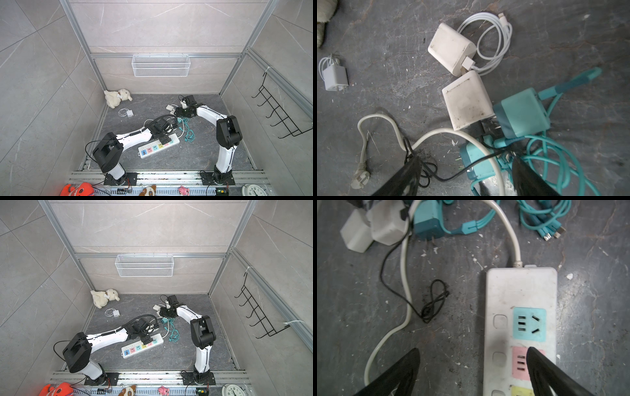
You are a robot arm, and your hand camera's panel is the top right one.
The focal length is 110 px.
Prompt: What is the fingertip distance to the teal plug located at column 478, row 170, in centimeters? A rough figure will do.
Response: 6 cm

